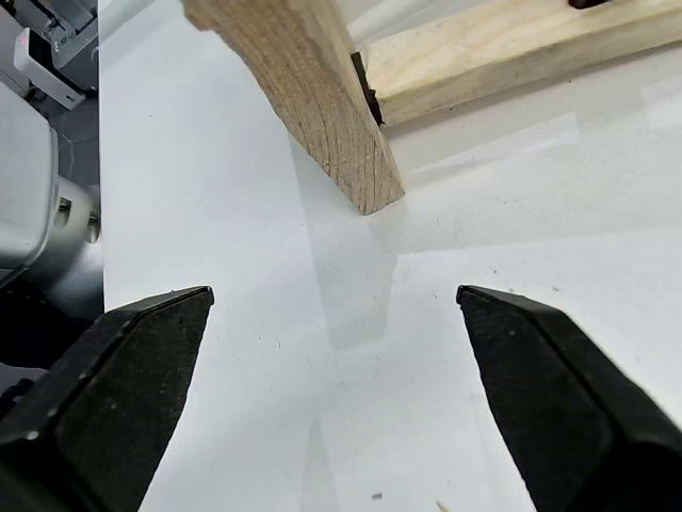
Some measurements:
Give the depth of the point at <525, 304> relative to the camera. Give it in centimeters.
It's roughly 7.5 cm from the lens.
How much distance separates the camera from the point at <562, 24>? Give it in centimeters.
I'd say 13.3 cm.
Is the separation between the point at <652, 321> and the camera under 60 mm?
nope
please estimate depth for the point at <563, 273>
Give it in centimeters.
Roughly 12.7 cm from the viewpoint.
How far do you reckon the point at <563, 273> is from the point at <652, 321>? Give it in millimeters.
Around 31 mm.
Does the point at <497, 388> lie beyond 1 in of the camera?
yep
